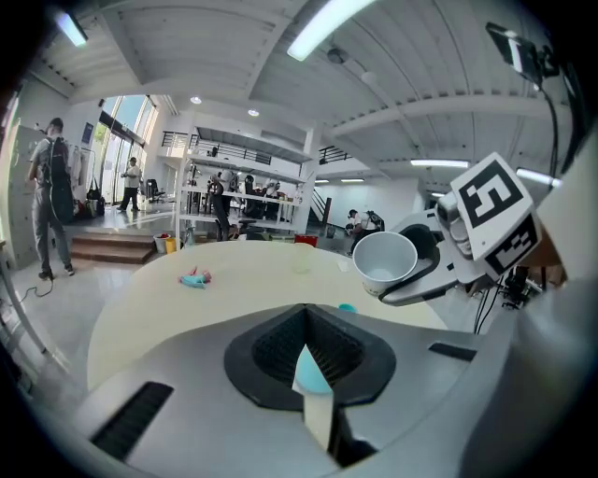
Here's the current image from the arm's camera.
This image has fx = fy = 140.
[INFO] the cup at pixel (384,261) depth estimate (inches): 7.4
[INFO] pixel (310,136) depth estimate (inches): 100.1
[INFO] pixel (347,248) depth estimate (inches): 149.2
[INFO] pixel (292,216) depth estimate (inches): 112.2
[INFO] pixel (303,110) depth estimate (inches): 86.5
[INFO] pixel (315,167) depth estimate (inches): 98.6
